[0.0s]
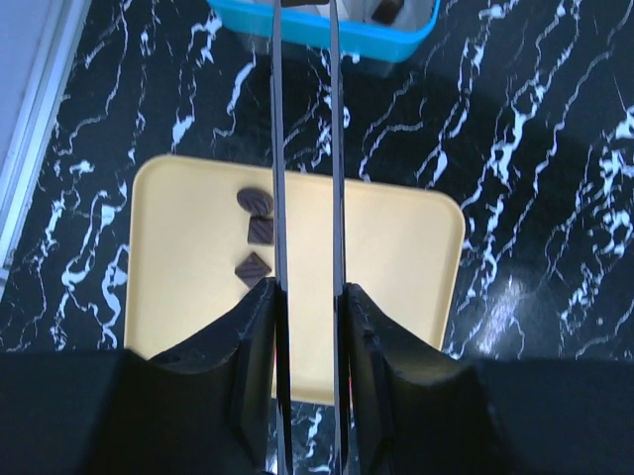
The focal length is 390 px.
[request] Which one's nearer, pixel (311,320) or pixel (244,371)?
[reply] pixel (244,371)
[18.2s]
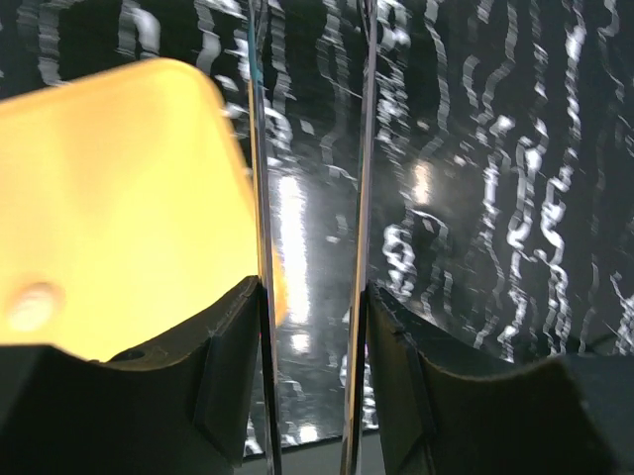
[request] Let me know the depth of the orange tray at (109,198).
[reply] 283 mm
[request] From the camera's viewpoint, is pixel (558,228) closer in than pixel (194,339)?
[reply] no
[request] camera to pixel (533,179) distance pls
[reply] 371 mm
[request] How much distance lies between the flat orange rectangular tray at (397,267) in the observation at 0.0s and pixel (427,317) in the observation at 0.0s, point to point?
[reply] 59 mm
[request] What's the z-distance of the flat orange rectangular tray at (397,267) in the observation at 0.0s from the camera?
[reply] 371 mm
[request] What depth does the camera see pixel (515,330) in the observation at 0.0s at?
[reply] 384 mm
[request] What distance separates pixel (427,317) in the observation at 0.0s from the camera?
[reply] 378 mm
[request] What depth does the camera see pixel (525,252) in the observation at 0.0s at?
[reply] 371 mm
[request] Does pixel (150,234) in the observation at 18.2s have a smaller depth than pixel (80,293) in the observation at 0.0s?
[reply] yes
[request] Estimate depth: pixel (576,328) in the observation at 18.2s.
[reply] 421 mm
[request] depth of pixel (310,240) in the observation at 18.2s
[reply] 329 mm
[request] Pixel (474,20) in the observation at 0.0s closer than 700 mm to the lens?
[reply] yes
